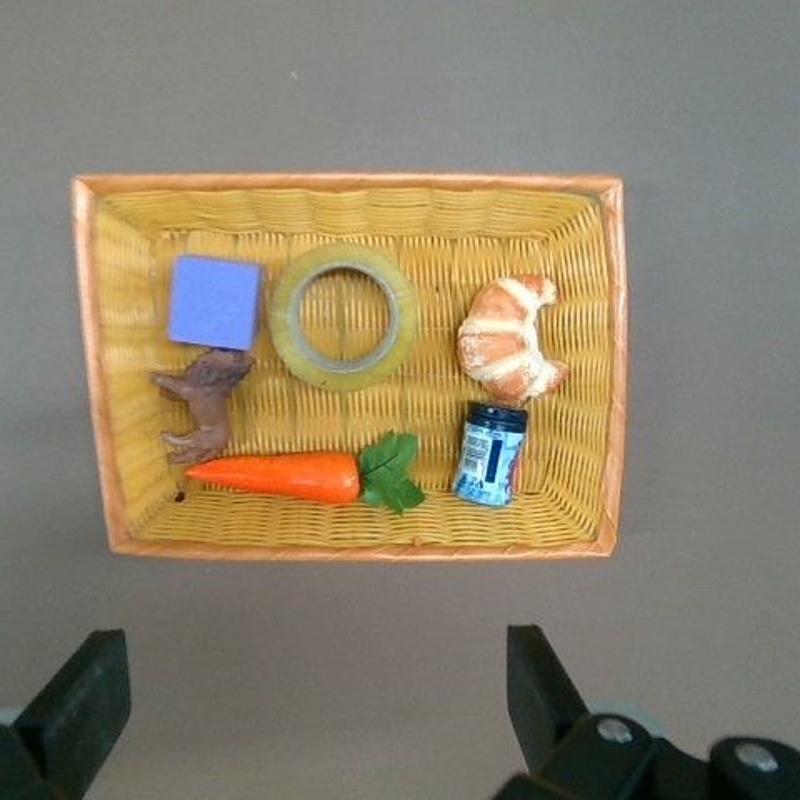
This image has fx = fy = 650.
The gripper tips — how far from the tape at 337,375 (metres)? 0.34 metres.
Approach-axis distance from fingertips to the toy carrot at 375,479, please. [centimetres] 35 centimetres.
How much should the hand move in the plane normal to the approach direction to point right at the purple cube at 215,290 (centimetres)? 9 centimetres left; 10 centimetres up.
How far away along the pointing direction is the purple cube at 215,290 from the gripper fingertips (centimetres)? 31 centimetres.
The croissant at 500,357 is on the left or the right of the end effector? Right.
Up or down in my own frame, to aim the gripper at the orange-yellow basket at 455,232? Up.
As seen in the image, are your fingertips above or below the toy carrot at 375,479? Below.
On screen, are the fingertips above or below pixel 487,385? Below.
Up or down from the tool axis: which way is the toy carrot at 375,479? Down.
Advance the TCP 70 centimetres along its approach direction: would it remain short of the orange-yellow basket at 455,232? No.
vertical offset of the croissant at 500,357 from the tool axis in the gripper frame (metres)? 0.06 metres up.
